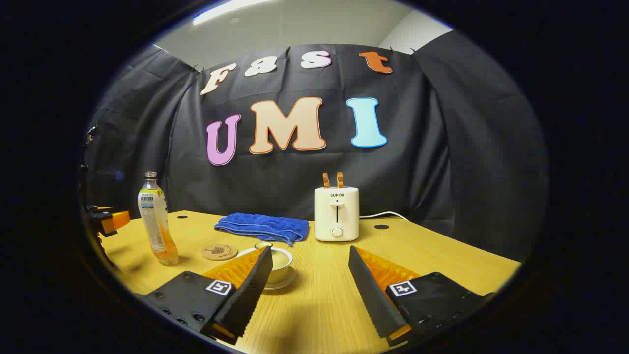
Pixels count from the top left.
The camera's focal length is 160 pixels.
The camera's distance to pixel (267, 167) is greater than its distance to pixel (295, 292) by 56.9 centimeters.
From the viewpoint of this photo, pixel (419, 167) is 62.9 centimeters away.
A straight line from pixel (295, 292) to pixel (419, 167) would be 74.3 centimeters long.
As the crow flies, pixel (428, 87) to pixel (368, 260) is 108.1 centimeters.
